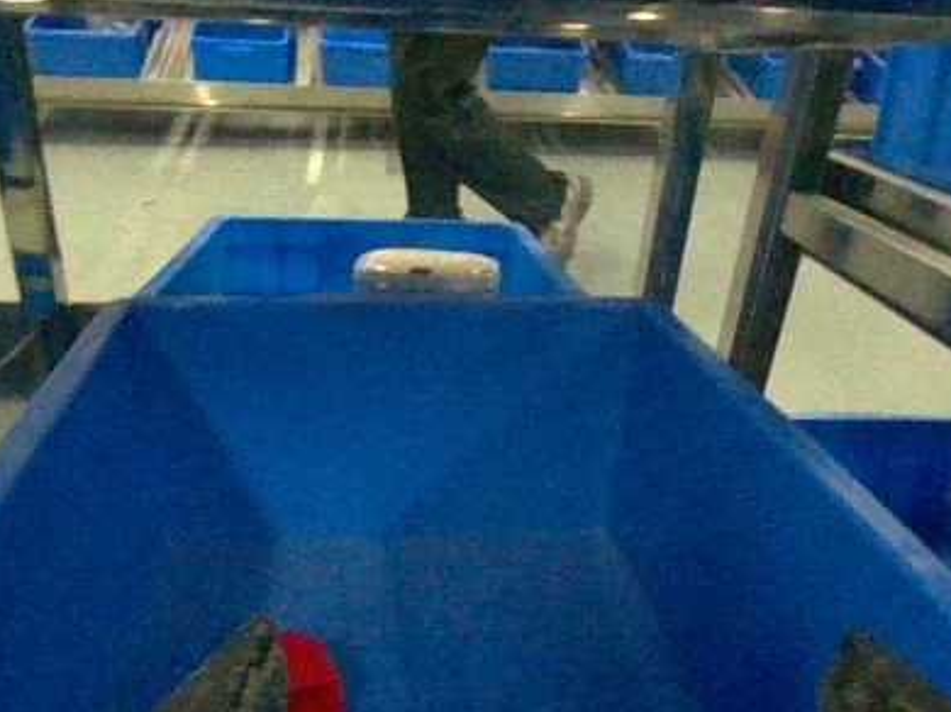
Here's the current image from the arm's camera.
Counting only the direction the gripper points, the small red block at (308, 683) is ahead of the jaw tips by 281 millimetres.
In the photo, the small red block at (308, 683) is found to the left of the gripper.
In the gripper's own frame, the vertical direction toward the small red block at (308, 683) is down.
